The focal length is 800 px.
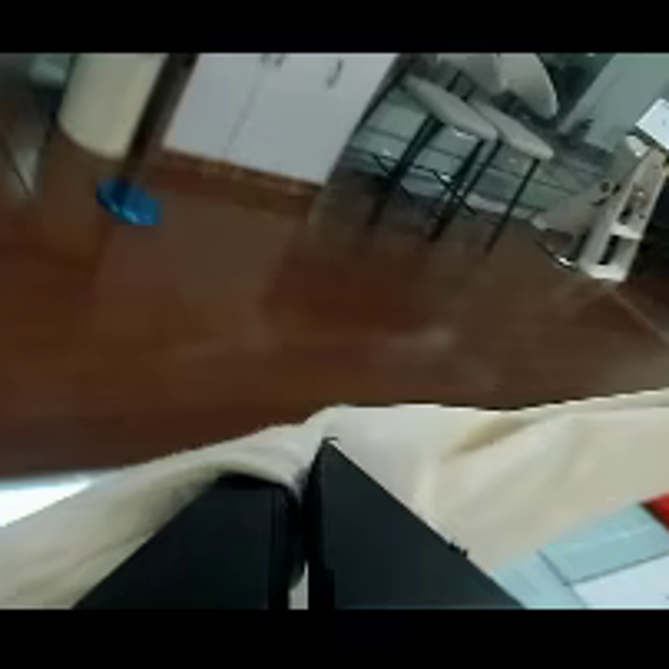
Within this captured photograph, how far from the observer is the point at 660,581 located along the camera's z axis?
3.952 ft

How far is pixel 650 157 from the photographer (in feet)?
13.07

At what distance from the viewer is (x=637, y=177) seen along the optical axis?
4008 mm

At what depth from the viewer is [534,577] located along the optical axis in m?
1.05
